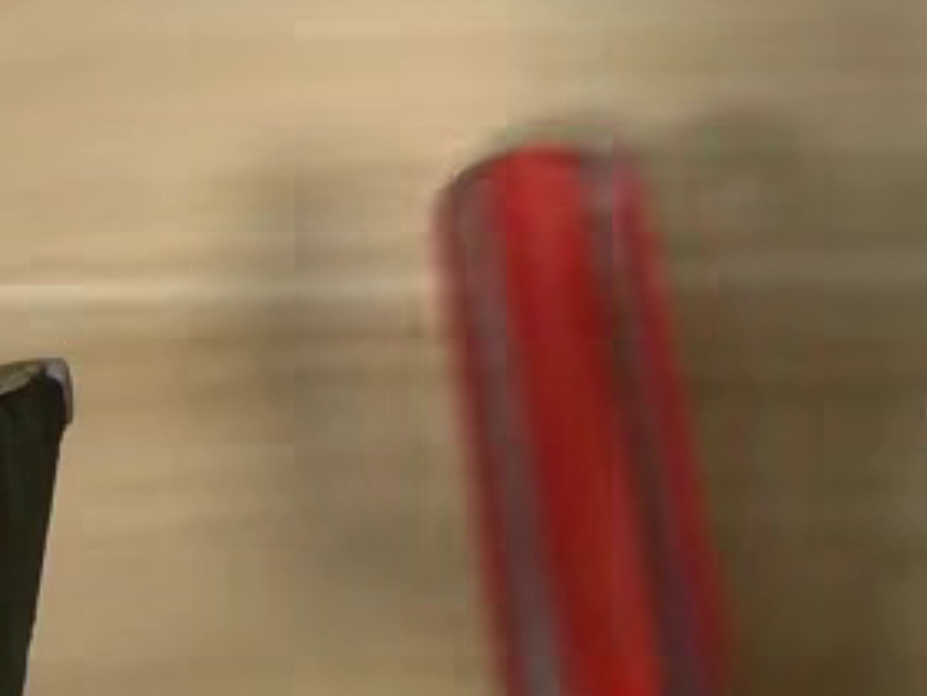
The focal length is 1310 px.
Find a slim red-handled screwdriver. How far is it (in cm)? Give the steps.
Position in the image: (581, 449)
Opposite edges: (489, 586), (711, 548)
Apparent span = √((711 - 489)² + (586 - 548)²) = 225 px
Actual span ≈ 2.3 cm
Distance from the camera = focal length · actual span / apparent span = 1310 · 2.3 / 225 = 13.4 cm
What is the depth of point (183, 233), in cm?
16.7
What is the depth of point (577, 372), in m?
0.135
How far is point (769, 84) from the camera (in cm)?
16.0
